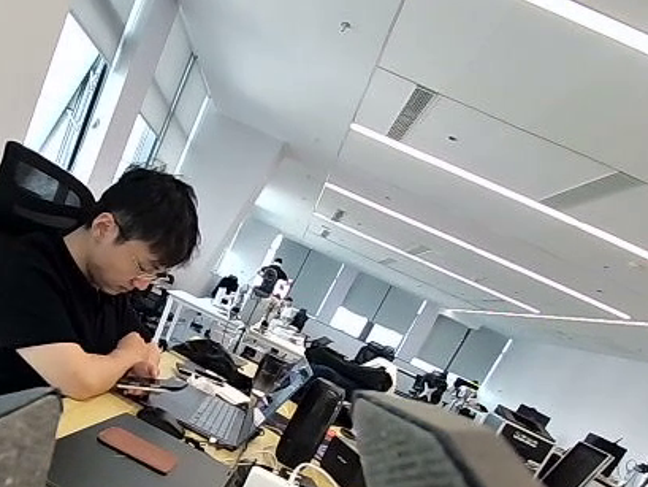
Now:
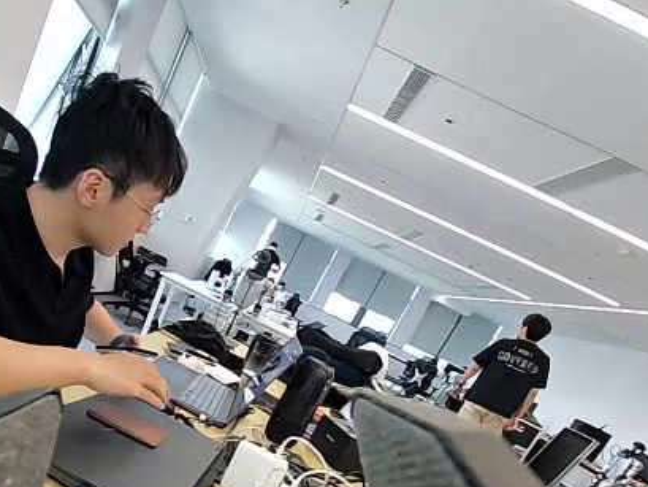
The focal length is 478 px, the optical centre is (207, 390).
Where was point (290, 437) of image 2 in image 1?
[303, 462]
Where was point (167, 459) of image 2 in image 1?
[178, 486]
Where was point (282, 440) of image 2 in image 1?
[295, 464]
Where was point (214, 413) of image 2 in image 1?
[224, 435]
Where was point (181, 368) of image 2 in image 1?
[190, 390]
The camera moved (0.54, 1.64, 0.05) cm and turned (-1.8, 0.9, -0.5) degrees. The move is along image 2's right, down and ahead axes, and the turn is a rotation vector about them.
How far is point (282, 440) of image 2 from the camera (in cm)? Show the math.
In image 1: (295, 464)
Lens distortion: small
Without the rotation = (295, 464) rotated by (1.8, -0.9, 0.5) degrees = (286, 449)
Parallax in y = 449 - 440 = 9 px, too small to triangulate
Depth by eye: about 114.2 cm
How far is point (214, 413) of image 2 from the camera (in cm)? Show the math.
In image 1: (224, 435)
Lens distortion: small
Without the rotation = (224, 435) rotated by (1.8, -0.9, 0.5) degrees = (216, 420)
Parallax in y = 420 - 413 = 7 px, too small to triangulate
Depth by eye: about 108.6 cm
